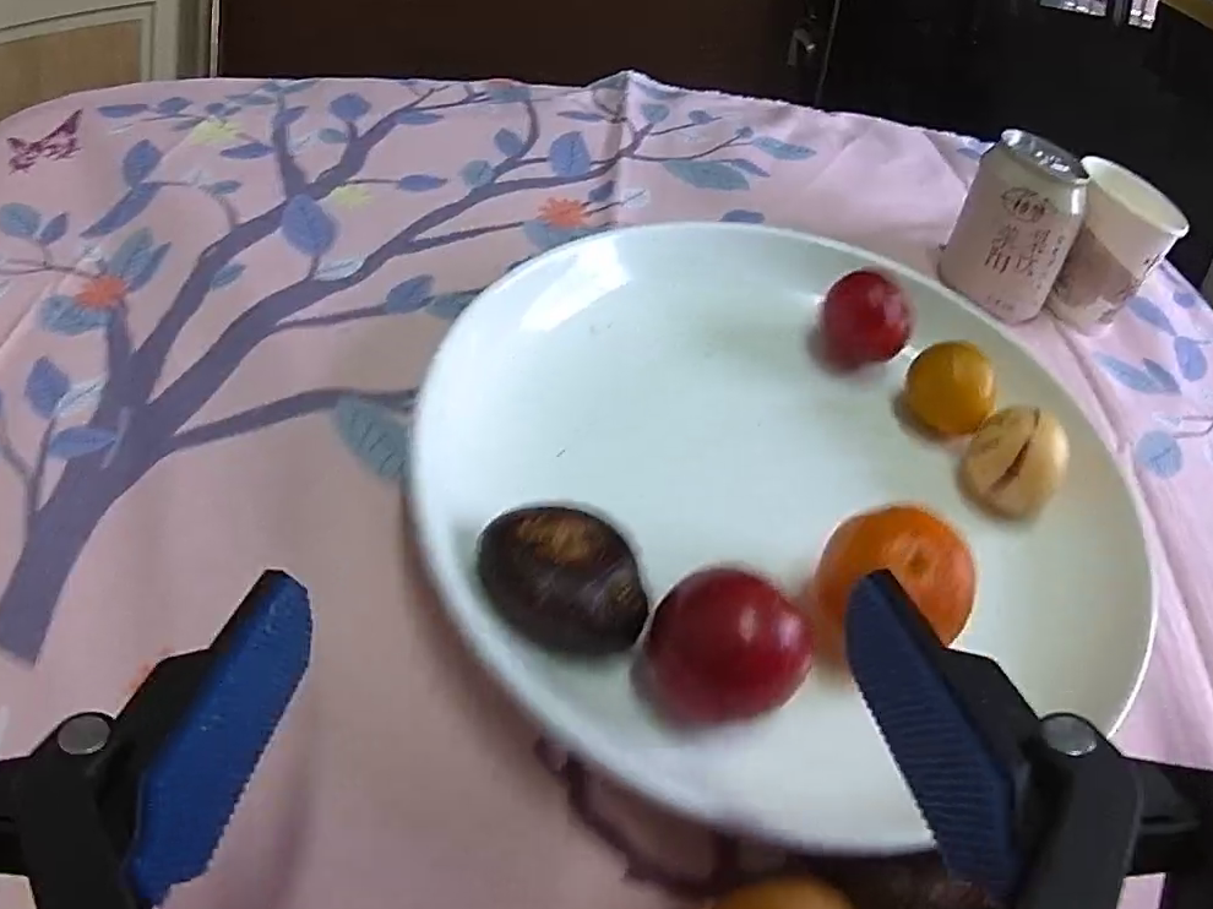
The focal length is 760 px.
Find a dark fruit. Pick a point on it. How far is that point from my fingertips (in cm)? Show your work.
Where the fingertips would meet: at (574, 578), depth ~ 13.1 cm
Dark fruit: at (563, 578), depth ~ 18.5 cm
Ahead = object depth - fingertip depth = 18.5 - 13.1 = 5.4 cm
Right of the fingertips ~ -0.3 cm
Down from the fingertips ~ 1.5 cm
Total distance = sqrt(ahead**2 + right**2 + down**2) = sqrt(5.4**2 + (-0.3)**2 + 1.5**2) = 5.6 cm
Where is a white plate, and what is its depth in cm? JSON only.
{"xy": [637, 379], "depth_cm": 28.3}
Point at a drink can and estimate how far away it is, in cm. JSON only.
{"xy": [1018, 218], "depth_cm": 32.8}
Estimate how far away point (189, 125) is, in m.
0.407
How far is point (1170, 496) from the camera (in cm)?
27.0
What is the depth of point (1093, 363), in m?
0.340
